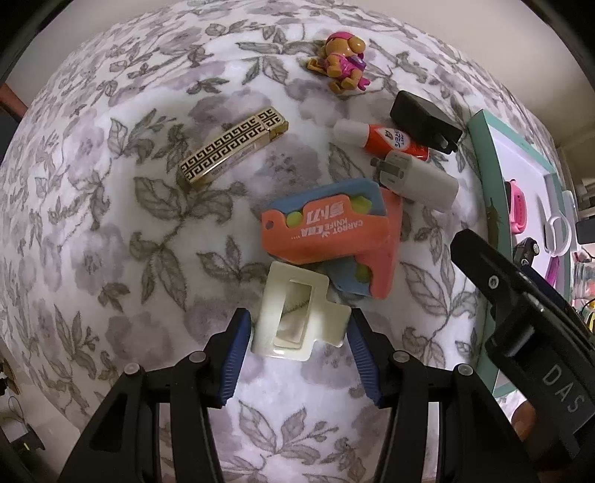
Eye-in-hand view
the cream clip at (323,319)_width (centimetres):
4.5
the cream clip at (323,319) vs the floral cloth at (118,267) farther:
floral cloth
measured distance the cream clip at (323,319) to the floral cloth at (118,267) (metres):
0.150
